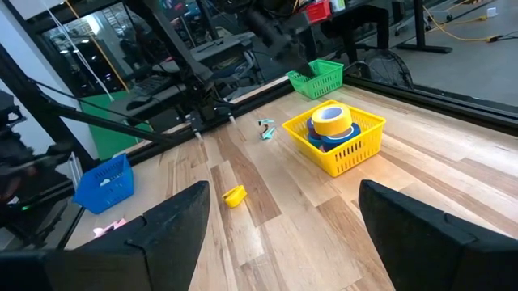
Query: Say whether the yellow basket at column 344, row 145 is less than 60 centimeters from the pincer tips.
Result: Yes.
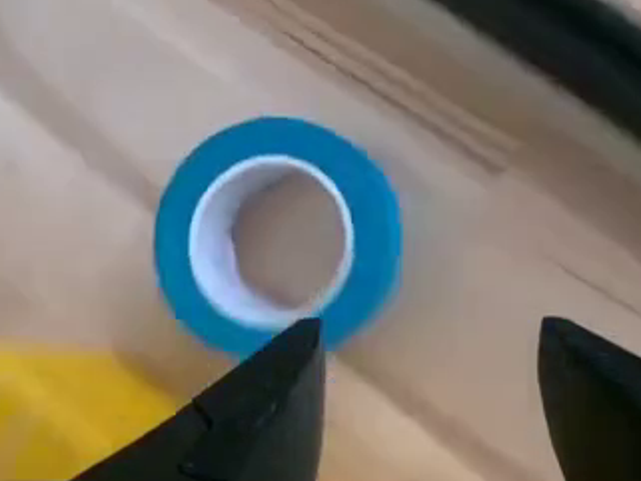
Query: Say whether the blue tape roll at column 278, row 240 is less than 3.4 centimeters from the pincer tips.
Result: No.
